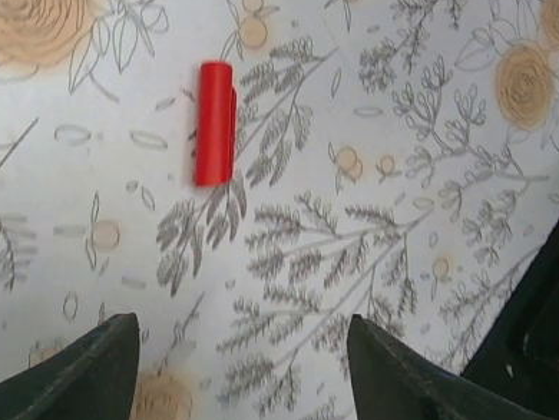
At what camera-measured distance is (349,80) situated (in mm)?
228

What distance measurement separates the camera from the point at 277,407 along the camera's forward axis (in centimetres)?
21.5

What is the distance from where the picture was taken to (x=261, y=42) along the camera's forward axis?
20.9cm

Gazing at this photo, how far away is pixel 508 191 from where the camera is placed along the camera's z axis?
0.895 ft

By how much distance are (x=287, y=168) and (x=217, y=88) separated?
0.042 meters

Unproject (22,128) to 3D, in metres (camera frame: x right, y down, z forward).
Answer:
(-0.079, -0.025, 0.170)

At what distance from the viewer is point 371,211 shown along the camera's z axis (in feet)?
0.769

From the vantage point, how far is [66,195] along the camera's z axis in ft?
0.578

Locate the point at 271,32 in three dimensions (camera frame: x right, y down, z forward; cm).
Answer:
(-0.3, -6.4, 21.1)

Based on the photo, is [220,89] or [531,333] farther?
[531,333]

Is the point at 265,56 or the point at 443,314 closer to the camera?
the point at 265,56

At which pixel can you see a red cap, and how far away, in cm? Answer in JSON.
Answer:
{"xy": [212, 122], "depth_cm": 19.1}

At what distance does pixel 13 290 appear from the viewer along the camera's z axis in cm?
16.8

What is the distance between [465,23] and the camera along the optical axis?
0.841ft

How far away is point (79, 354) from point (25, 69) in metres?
0.101

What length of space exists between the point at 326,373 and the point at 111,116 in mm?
129

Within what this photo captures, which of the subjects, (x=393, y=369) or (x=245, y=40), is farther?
(x=245, y=40)

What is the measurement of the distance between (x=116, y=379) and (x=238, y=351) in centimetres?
9.1
